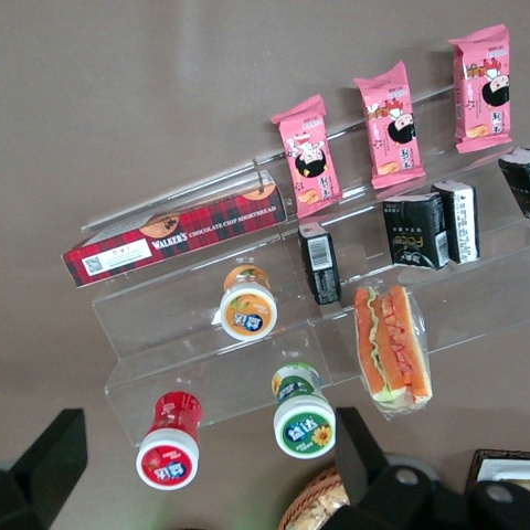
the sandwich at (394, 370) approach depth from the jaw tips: 17.7 centimeters.
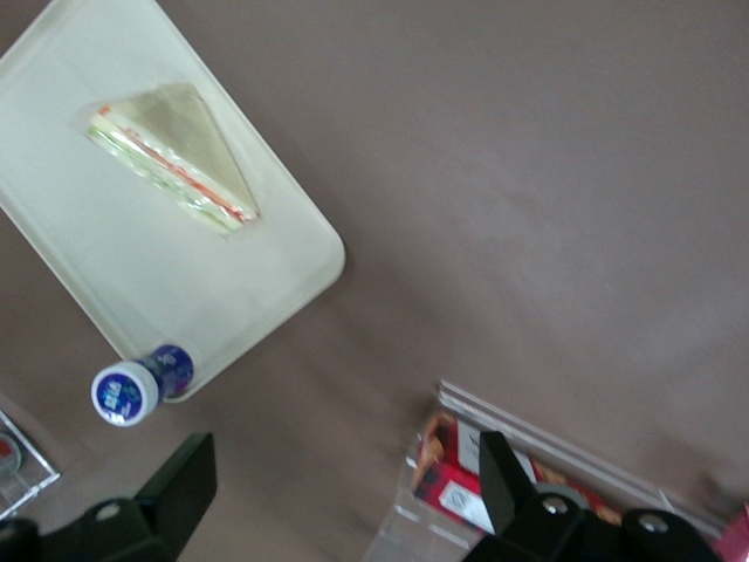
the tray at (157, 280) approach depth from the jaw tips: 31.6 centimeters.
